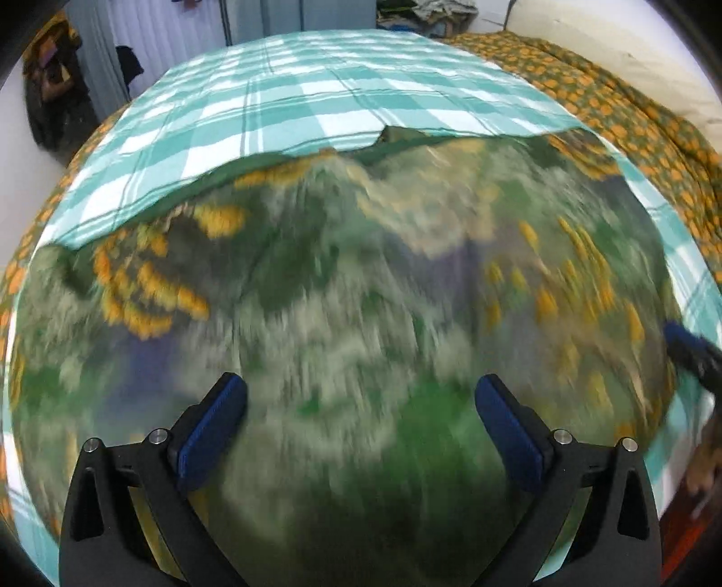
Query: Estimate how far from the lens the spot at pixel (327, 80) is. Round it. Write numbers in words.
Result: Forty-one centimetres
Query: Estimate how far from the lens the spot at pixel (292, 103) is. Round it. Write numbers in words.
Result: Thirty-four centimetres
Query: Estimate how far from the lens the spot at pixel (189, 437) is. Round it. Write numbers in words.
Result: Seven centimetres
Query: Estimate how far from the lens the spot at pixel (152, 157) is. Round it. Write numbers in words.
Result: Twenty-eight centimetres
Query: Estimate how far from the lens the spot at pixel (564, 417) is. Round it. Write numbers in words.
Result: Ten centimetres
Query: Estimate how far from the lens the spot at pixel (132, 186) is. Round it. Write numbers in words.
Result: Twenty-five centimetres
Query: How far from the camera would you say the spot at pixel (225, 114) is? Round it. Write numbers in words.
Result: Thirty-four centimetres
